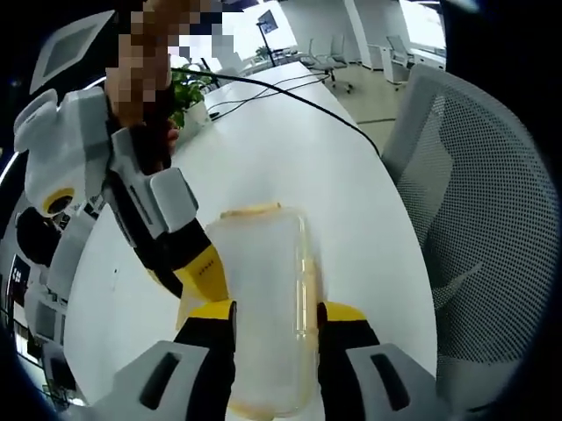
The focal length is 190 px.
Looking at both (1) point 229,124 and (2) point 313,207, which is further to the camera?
(1) point 229,124

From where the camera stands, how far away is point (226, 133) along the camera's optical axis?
0.512 metres

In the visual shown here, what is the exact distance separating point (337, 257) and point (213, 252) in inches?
5.54

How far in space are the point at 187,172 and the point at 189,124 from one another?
0.295 meters

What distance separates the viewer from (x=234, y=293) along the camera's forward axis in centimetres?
20.5

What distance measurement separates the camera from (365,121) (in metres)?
1.674

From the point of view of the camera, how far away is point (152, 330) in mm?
198

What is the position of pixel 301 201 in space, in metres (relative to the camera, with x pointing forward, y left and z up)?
(0.259, -0.032, 0.021)

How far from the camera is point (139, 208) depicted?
79 mm

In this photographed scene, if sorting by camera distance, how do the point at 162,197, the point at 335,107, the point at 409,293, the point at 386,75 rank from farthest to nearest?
the point at 386,75
the point at 335,107
the point at 409,293
the point at 162,197

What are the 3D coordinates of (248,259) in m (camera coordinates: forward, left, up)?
(0.229, 0.037, -0.054)

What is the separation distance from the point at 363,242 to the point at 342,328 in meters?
0.139

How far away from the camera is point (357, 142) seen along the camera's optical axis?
0.991ft

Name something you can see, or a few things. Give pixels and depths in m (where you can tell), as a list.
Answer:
- yellow latches (248,210): 0.273 m
- clear container (264,298)

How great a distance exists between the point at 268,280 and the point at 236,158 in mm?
286

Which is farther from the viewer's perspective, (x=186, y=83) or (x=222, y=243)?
(x=186, y=83)

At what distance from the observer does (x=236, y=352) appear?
15.9cm

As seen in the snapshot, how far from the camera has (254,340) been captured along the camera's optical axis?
16.4 centimetres
